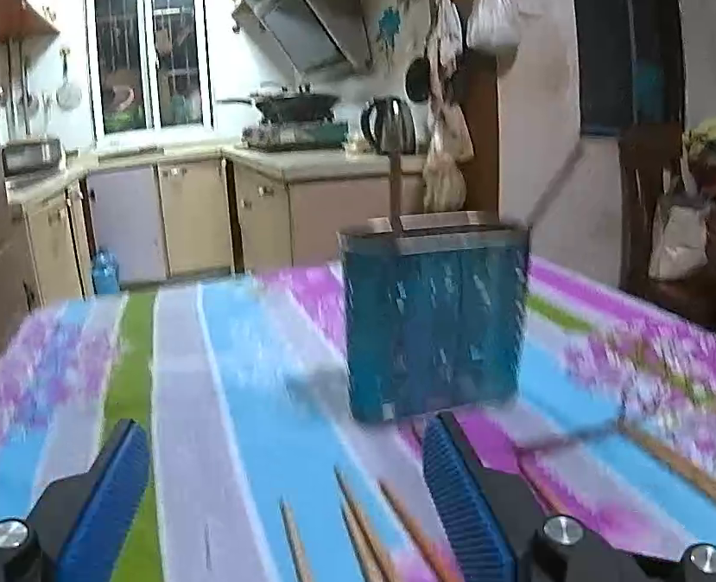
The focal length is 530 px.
Camera distance of the surface at (x=187, y=132) in centimetres? Just the number.
Answer:
326.1
Give the pixel coordinates of a blue holder. If something is missing from the image, reply 'absent'.
Answer:
(x=436, y=324)
Estimate the camera's range to the surface at (x=16, y=253). Use centimetres. Just the number.
Answer:
99.9
Give the pixel coordinates of the striped worktop. If something is missing from the image, reply 'absent'.
Answer:
(x=199, y=506)
